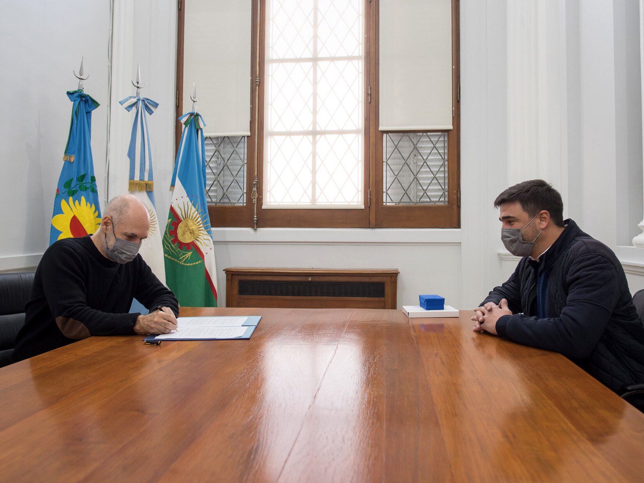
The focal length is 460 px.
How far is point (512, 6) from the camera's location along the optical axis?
3567mm

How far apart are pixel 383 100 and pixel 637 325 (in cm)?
295

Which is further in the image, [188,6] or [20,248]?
[188,6]

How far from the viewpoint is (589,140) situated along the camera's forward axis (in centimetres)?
264

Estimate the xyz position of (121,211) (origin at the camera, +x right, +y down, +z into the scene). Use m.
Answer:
(-0.83, -0.12, 1.90)

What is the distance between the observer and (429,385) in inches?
42.3

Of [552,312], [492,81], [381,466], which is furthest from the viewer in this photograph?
[492,81]

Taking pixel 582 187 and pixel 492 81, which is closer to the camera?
pixel 582 187

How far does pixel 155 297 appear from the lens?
6.88 feet

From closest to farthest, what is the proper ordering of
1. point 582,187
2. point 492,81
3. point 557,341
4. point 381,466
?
1. point 381,466
2. point 557,341
3. point 582,187
4. point 492,81

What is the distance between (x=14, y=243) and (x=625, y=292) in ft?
10.4

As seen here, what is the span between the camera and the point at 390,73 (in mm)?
3963

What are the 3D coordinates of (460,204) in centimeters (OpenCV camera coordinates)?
(118, -31, 386)

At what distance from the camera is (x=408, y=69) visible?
3.94m

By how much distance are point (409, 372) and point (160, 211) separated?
3484mm

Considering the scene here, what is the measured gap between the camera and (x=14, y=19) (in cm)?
277

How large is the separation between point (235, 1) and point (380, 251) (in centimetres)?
264

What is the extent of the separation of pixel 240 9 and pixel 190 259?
2.34m

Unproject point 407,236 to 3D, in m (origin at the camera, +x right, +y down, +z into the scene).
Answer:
(0.73, -0.04, 3.89)

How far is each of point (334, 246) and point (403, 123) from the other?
1222 millimetres

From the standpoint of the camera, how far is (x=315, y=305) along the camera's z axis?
376 centimetres

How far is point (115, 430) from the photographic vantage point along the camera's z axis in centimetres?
81
